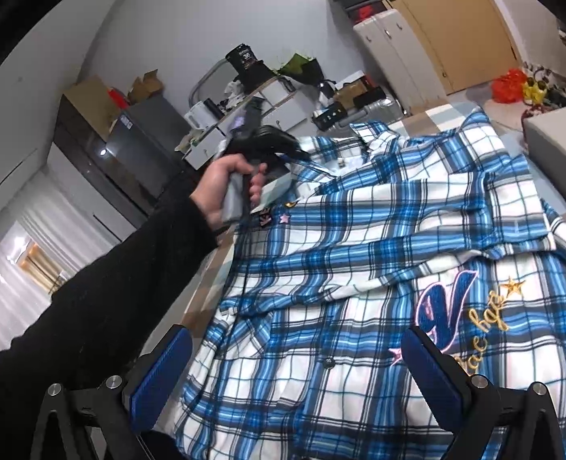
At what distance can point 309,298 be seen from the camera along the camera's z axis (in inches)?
10.64

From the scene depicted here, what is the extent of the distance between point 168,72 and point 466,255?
248.9 centimetres

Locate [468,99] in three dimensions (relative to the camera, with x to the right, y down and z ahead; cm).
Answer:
(119.8, -91.5, 115.1)

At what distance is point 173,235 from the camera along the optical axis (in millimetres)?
296

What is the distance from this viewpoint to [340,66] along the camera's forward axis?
152.2cm

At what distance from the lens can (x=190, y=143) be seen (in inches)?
70.14

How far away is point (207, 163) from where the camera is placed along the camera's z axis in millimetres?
1913

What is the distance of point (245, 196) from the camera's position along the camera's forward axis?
1.162 feet

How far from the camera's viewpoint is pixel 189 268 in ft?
1.01

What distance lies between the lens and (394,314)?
8.05 inches

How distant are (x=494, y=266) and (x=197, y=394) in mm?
381

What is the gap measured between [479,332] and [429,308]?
2.16 inches

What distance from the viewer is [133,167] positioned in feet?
6.46

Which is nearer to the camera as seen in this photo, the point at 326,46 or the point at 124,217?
the point at 326,46

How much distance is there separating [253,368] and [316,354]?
0.294 feet

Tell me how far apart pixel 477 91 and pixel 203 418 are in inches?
84.08

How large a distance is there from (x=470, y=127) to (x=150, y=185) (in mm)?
2410

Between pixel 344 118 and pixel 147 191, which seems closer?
pixel 344 118

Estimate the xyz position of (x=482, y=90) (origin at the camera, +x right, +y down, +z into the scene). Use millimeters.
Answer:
(1356, -1040, 1119)

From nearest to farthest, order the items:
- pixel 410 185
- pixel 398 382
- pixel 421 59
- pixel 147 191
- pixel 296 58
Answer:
1. pixel 398 382
2. pixel 410 185
3. pixel 421 59
4. pixel 296 58
5. pixel 147 191

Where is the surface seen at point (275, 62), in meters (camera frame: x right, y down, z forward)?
(-0.083, -1.293, 1.610)

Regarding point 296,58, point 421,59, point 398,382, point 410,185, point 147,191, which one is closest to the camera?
point 398,382

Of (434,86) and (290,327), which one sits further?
(434,86)
